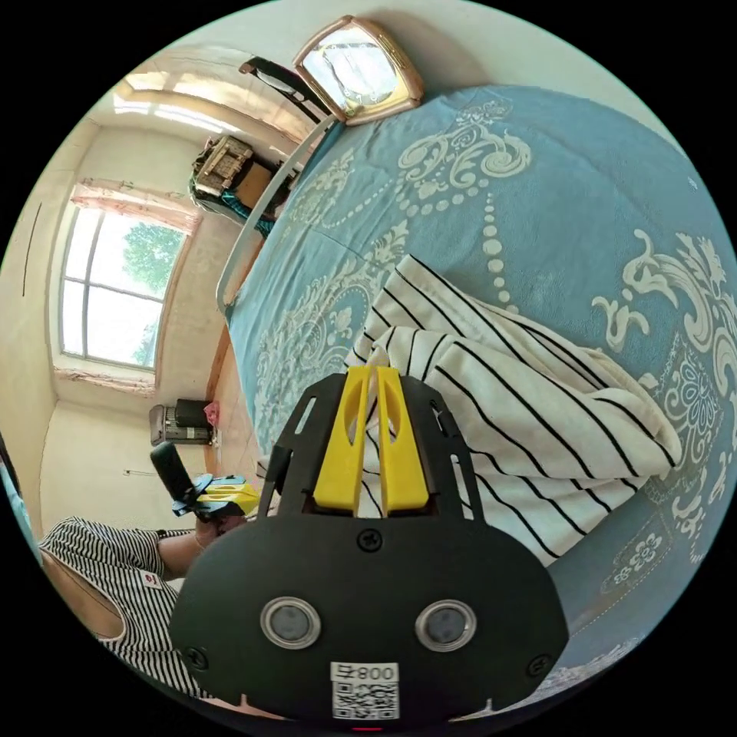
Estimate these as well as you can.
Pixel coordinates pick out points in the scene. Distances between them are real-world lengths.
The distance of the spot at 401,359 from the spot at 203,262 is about 3111 mm.
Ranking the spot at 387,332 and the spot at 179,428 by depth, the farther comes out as the spot at 179,428.
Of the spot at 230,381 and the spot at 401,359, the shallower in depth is the spot at 401,359.
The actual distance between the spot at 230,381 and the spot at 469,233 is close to 3109 mm.
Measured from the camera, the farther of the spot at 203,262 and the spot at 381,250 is the spot at 203,262.
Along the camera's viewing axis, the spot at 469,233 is 188 mm out.
